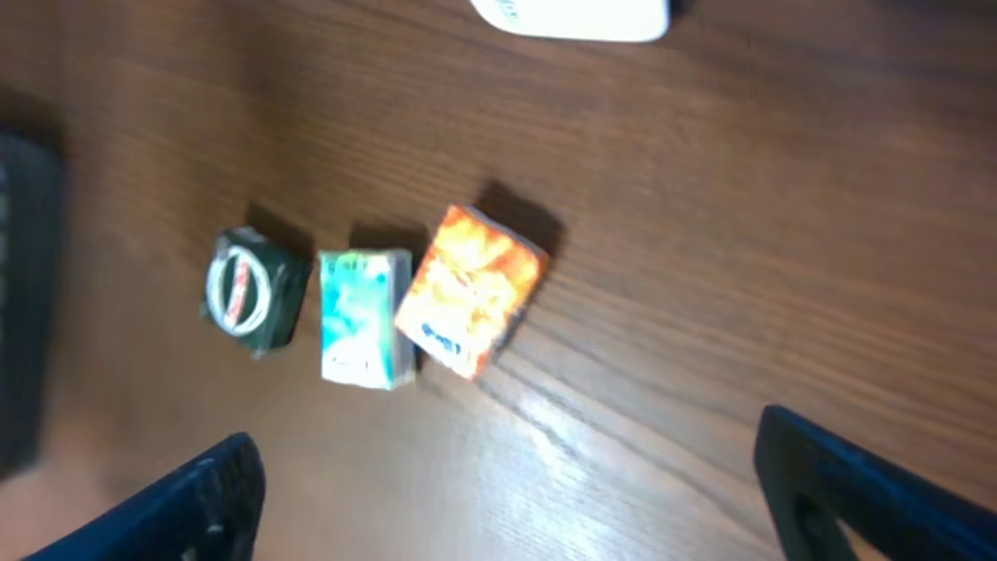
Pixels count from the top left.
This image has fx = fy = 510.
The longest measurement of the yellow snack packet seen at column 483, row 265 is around three inches.
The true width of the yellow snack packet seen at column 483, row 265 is two inches.
